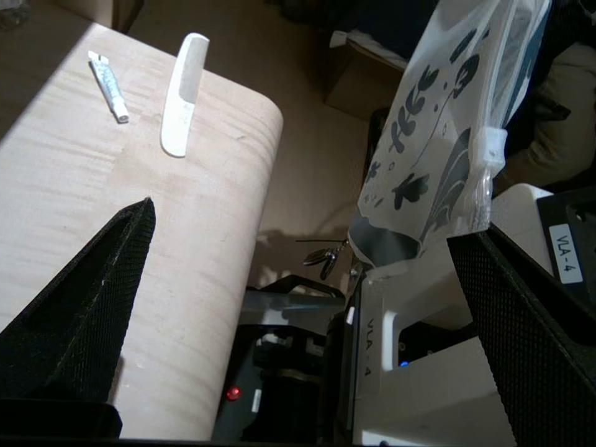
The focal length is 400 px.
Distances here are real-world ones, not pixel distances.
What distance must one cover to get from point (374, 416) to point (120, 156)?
323 mm

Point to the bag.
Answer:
(443, 125)

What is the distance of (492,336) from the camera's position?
0.10 m

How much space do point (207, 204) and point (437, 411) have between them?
0.781ft

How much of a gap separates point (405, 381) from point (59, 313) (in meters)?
0.33

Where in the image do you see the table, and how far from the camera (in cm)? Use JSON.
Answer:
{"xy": [59, 187], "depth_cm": 28.3}

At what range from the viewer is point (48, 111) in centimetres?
30.8

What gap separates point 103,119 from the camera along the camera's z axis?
1.070 feet

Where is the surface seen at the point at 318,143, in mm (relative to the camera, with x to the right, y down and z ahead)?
(74, -295, 1523)

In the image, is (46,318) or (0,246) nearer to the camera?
(46,318)

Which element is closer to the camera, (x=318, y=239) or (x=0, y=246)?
(x=0, y=246)

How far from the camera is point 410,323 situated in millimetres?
435

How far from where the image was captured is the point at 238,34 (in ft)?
5.25

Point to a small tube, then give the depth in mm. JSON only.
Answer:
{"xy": [108, 85], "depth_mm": 332}

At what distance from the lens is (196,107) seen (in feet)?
1.22

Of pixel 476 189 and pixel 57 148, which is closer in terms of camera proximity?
pixel 476 189

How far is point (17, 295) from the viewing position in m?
0.24

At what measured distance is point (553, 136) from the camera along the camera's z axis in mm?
1320

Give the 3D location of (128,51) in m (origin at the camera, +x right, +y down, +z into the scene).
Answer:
(-0.160, -0.162, 0.372)

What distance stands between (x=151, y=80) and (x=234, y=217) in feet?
0.51
